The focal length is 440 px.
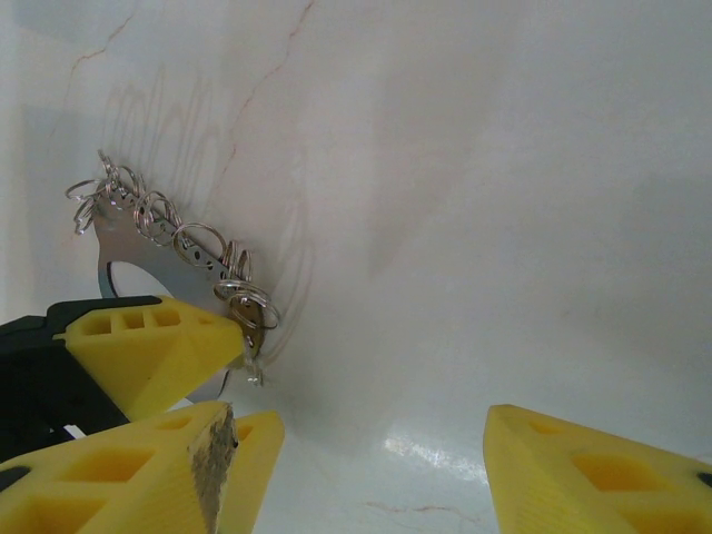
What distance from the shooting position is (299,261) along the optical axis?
0.556 ft

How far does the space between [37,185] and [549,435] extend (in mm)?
362

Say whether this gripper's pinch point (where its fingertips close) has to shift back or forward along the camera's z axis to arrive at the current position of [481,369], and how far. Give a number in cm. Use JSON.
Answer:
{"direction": "forward", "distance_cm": 3.7}

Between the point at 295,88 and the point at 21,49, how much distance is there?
10.67 inches

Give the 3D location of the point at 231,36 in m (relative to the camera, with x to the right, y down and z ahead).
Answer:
(-0.051, -0.096, 0.181)

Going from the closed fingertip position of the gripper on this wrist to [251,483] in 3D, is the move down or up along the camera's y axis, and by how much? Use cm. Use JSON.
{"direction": "down", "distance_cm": 3.1}

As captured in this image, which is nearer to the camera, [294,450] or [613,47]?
[613,47]

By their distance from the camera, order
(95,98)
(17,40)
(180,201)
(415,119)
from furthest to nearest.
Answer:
(17,40) → (95,98) → (180,201) → (415,119)

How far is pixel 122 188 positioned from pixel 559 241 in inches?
8.65

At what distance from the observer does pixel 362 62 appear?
0.479ft

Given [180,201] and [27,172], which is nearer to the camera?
[180,201]

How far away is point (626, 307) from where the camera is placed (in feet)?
0.354

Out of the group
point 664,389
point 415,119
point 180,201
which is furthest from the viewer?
point 180,201

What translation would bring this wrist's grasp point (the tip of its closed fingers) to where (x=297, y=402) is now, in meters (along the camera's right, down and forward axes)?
(-0.024, 0.021, 0.083)

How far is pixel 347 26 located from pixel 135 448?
14.0cm

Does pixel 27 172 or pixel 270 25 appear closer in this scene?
pixel 270 25

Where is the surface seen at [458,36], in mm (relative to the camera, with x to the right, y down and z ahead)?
(31, -67, 126)

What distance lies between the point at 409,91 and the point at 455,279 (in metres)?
0.060

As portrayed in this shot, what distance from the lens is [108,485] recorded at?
0.060 meters

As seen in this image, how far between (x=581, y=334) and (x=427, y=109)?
7.8cm

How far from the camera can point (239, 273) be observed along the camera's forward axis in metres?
0.189

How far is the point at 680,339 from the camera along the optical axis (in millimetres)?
102

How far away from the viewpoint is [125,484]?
0.061 meters

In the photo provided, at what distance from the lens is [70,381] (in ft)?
0.505

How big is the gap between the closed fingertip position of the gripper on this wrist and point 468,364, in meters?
0.052

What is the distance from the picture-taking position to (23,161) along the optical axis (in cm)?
32.2

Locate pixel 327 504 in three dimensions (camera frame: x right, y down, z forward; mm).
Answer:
(-10, 94, 172)
